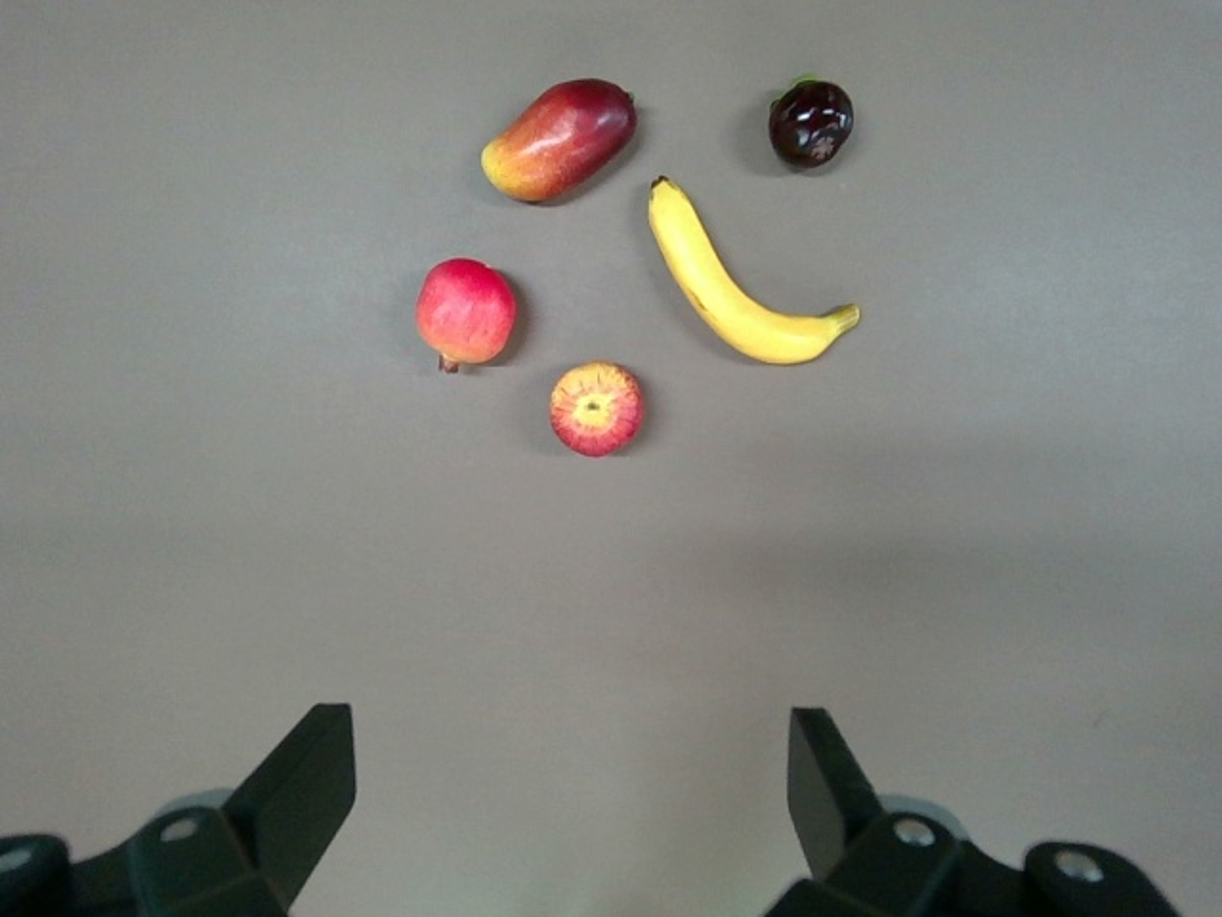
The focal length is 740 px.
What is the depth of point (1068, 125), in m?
0.566
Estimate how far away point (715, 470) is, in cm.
62.4
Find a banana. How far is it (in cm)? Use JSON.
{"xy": [734, 297], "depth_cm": 56.8}
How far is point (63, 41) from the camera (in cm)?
60.2
